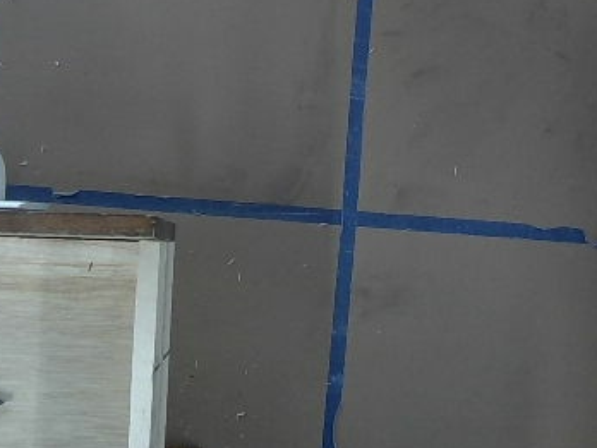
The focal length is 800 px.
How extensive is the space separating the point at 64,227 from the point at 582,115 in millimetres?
349

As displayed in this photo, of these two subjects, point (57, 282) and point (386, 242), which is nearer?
point (57, 282)

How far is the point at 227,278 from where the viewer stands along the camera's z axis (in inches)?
20.11

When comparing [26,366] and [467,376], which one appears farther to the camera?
[467,376]

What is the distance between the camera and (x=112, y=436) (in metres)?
0.382

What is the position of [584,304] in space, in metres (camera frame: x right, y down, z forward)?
(0.184, 0.052, 0.522)

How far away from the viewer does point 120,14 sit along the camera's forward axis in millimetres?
503

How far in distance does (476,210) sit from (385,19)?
13.6 cm

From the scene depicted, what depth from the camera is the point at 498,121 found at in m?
0.516

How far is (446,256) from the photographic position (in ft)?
1.696

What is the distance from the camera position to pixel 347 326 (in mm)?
515

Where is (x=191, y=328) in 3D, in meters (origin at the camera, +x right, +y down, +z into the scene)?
(-0.069, 0.067, 0.511)

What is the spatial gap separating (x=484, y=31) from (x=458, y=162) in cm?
8.6

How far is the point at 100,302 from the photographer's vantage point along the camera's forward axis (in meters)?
0.380

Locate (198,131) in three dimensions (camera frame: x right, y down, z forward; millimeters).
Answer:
(-64, -59, 507)

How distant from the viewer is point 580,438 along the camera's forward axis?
52.4 cm

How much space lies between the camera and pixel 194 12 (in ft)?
1.657

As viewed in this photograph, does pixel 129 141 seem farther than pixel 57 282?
Yes

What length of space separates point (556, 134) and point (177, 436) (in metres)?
0.312

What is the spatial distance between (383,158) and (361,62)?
6.3cm

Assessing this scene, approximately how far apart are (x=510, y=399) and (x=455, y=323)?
0.060 m
